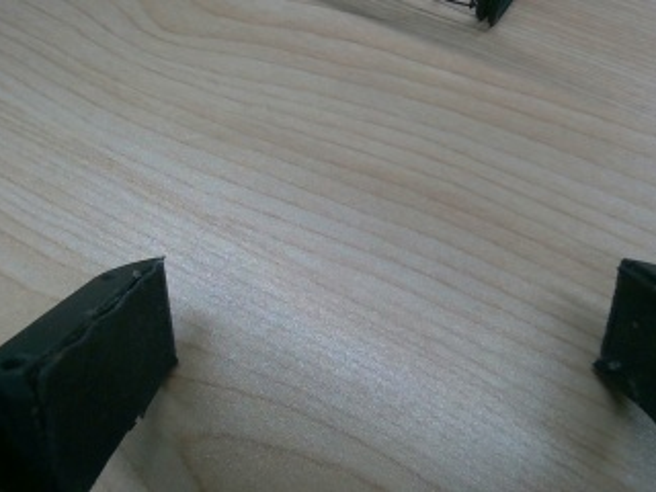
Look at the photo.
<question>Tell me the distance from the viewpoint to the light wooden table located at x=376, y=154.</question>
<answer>0.123 meters</answer>
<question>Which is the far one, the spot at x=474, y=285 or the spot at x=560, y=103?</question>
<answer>The spot at x=560, y=103</answer>
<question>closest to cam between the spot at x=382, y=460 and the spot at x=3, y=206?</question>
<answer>The spot at x=382, y=460</answer>
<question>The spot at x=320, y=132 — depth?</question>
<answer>0.127 meters</answer>
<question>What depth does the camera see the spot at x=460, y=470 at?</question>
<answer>0.091 meters</answer>
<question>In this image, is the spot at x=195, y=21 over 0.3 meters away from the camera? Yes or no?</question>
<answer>No</answer>
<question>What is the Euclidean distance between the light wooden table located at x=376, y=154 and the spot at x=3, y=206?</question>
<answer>0.101 meters</answer>
